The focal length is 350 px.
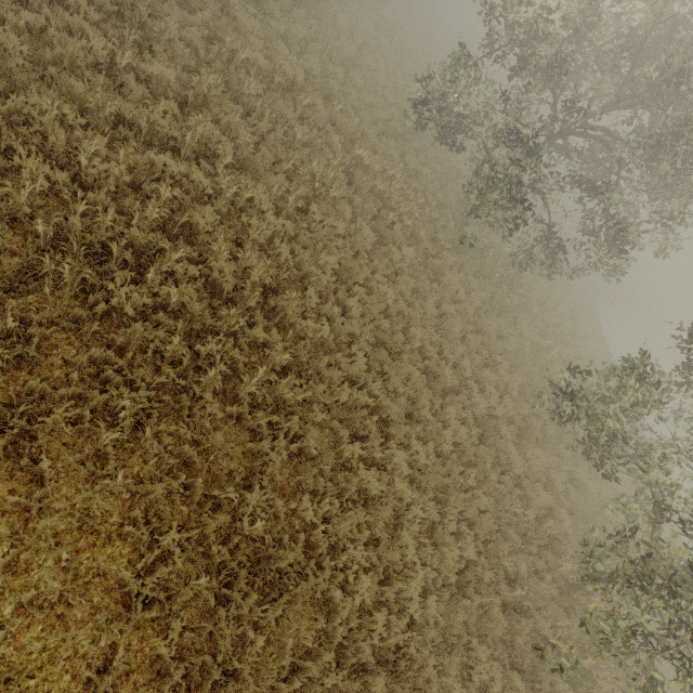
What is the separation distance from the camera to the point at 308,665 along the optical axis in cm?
461

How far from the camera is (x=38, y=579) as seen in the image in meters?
3.59

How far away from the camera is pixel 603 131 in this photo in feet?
40.5

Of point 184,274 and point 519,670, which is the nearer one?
point 184,274

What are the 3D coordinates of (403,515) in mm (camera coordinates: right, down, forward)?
(1123, 3349, 6848)

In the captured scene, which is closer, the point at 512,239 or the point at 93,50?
the point at 93,50

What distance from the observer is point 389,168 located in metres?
12.7

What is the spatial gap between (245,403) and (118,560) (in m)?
2.44

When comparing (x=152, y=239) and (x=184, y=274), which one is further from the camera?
(x=184, y=274)

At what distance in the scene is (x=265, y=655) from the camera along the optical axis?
179 inches

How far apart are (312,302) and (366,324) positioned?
1541 millimetres

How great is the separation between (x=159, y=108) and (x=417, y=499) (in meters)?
9.15

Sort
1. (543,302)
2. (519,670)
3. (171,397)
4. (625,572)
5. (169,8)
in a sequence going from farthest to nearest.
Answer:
(543,302)
(169,8)
(519,670)
(625,572)
(171,397)

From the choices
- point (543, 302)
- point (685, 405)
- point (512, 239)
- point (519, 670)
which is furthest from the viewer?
point (685, 405)

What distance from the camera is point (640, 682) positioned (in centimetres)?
539

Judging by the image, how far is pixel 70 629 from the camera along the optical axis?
3451mm

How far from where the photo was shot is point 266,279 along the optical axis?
651 centimetres

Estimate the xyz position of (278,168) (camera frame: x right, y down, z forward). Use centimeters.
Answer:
(-171, -451, 877)

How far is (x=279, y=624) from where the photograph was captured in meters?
4.84

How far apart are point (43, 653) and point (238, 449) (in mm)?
2797

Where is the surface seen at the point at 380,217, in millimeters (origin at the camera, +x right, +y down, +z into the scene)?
(1143, -4335, 11609)

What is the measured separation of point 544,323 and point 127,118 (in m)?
19.1
